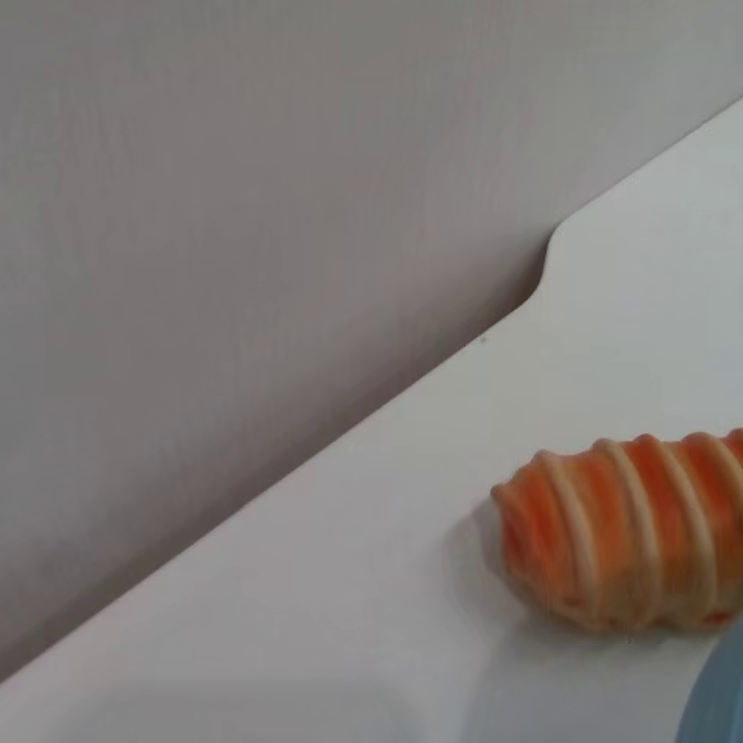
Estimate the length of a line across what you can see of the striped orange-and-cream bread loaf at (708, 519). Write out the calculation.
Actual span: about 6.3 cm
Edges: (703, 434), (715, 629)
Span in the image = sqrt((715 - 703)^2 + (629 - 434)^2) = 195 px
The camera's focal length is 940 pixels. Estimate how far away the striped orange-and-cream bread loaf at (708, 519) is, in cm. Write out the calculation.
Depth = focal length * actual span / span in the image = 940 * 6.3 / 195 = 30.4 cm
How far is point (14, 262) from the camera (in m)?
0.238
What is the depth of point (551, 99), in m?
0.381
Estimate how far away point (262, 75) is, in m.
0.263
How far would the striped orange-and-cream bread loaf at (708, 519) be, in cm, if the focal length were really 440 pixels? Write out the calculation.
Depth = focal length * actual span / span in the image = 440 * 6.3 / 195 = 14.2 cm
